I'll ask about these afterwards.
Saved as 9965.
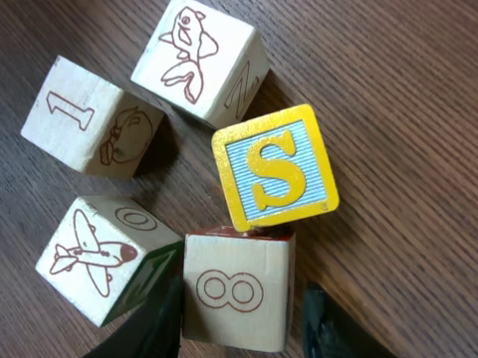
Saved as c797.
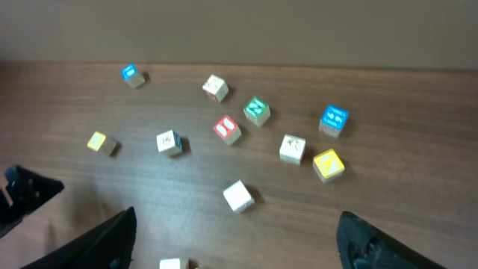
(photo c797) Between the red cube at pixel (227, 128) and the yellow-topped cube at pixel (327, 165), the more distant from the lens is the red cube.
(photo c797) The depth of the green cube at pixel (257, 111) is 38cm.
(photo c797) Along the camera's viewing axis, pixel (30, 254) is 41cm out.
